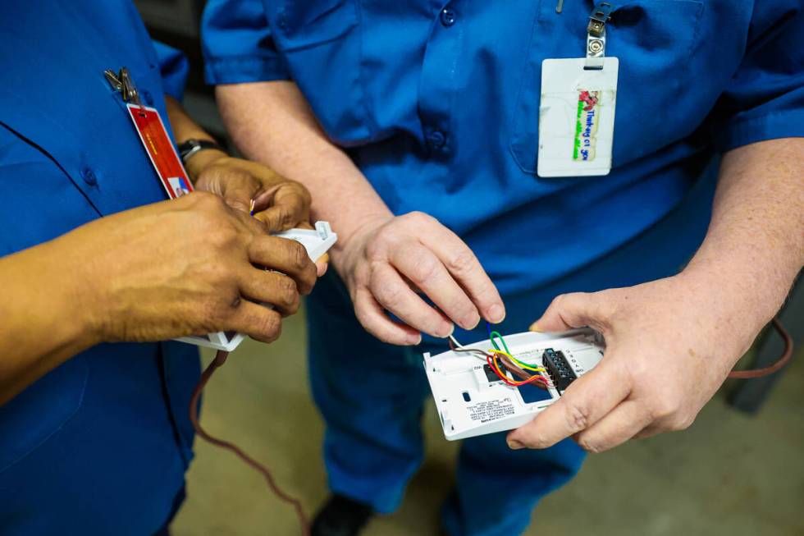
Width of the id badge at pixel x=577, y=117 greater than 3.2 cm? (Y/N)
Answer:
Y.
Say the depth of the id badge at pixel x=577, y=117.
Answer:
Roughly 51.4 cm.
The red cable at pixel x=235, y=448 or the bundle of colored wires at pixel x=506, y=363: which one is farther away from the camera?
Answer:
The red cable.
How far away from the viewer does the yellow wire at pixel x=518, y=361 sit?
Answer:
Roughly 51.2 cm.
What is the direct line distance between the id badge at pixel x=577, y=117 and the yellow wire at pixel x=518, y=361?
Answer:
Roughly 18.1 cm.
